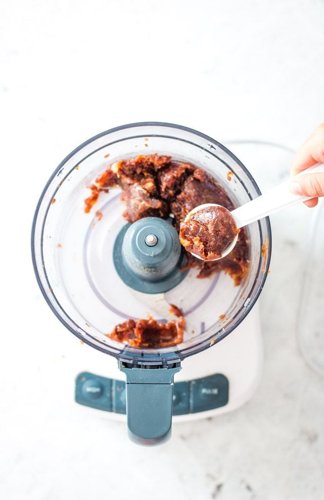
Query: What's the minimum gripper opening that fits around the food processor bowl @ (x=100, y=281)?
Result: 20.2 centimetres.
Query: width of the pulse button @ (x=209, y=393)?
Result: 4.1 centimetres.
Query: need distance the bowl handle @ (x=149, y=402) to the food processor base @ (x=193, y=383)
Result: 9.5 centimetres.
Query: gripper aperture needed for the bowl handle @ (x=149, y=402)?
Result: 3.4 centimetres.
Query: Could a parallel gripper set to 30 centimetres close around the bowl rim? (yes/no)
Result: Yes.
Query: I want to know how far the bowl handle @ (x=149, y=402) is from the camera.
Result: 52.6 centimetres.
